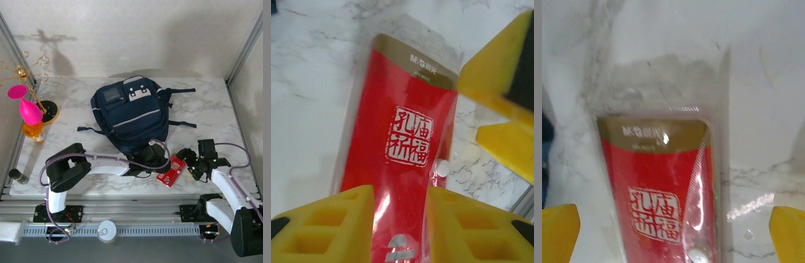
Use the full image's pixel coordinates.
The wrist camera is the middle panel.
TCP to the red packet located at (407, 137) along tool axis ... 54 mm
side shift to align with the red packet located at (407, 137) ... right 4 mm
